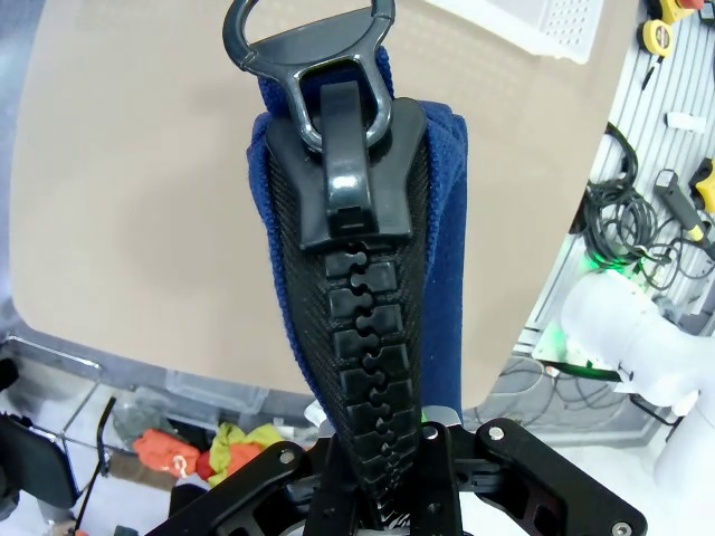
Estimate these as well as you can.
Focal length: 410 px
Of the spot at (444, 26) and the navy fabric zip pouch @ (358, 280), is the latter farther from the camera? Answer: No
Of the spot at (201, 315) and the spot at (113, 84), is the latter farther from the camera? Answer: No
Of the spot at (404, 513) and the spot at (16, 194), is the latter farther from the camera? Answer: Yes
